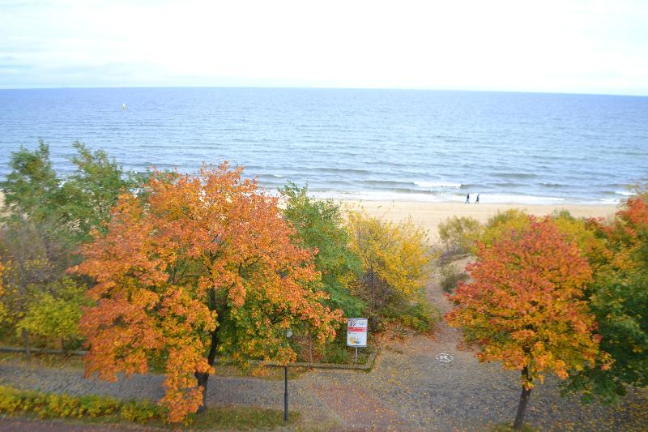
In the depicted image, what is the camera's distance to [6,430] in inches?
495

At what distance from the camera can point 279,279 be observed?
1362cm

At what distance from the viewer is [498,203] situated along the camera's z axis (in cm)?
5222

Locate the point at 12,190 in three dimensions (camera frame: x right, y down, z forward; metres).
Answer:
(-14.38, -1.20, 21.12)

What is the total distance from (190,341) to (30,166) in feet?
50.7

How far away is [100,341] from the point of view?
11406 mm

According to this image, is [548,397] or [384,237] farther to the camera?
[384,237]

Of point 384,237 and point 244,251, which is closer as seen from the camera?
point 244,251

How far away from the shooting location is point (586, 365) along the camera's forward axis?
47.1 ft

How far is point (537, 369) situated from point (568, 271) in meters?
3.01

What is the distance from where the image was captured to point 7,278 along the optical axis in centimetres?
1642

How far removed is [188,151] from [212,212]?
69.2 m

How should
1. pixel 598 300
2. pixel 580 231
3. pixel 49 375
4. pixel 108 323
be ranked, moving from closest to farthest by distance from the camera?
pixel 108 323
pixel 598 300
pixel 49 375
pixel 580 231

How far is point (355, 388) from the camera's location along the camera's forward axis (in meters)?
16.2

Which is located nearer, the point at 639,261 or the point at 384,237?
the point at 639,261

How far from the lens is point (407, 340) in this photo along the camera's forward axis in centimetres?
2064

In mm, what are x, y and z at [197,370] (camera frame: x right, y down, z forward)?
(-3497, 4268, 12617)

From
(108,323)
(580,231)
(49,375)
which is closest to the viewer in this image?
(108,323)

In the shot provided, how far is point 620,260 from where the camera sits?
14844mm

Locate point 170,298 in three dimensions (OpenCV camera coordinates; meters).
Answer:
(-4.04, 2.17, 12.03)

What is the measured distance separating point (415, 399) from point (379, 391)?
129 cm

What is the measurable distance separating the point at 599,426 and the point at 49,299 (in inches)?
711

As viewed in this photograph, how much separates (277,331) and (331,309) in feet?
18.6
